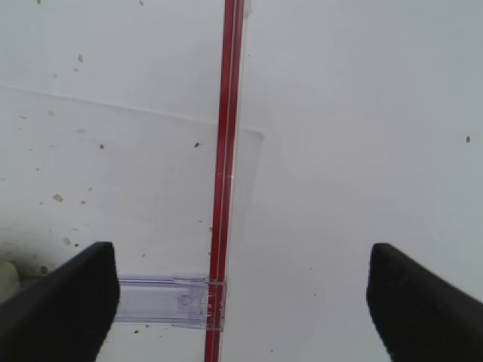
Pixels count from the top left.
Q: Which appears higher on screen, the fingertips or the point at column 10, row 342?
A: the fingertips
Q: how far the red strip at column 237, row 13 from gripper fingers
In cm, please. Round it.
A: 15
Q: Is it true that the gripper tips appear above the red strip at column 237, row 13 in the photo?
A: no
